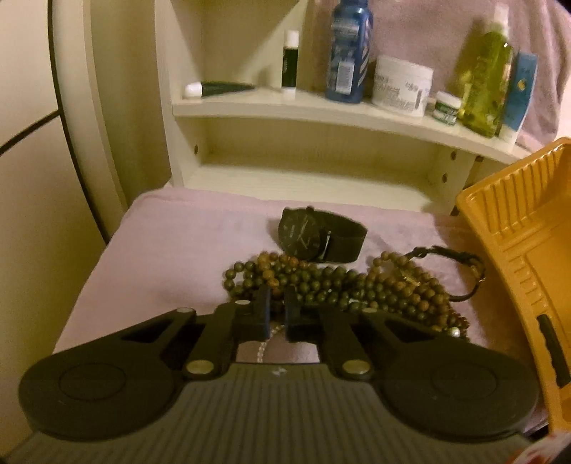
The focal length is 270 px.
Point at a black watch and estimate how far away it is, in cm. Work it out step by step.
Location: (310, 234)
Opposite edges: (278, 225), (360, 249)
Size in the image = √((360 − 278)² + (249 − 225)²) = 85 px
Actual size ≈ 6.7 cm
Distance from the camera = focal length × actual size ÷ size in the image = 270 × 6.7 ÷ 85 = 21.3 cm
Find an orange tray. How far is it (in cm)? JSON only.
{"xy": [496, 210], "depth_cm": 22.6}
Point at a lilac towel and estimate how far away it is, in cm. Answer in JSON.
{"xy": [173, 247], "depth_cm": 21.0}
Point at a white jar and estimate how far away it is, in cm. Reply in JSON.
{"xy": [403, 84], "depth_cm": 21.0}
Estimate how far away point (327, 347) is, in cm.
7.0
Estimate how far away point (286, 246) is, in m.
0.211
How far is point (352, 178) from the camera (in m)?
0.322
